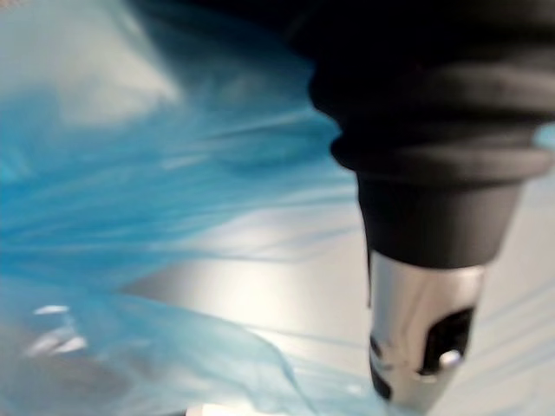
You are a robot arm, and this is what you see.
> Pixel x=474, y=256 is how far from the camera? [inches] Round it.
3 inches.
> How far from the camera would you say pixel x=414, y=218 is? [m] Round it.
0.07 metres.
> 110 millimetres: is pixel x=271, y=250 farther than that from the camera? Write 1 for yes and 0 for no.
1
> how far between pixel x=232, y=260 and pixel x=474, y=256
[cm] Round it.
11 centimetres.
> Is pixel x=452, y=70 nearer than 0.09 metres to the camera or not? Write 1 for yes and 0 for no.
1
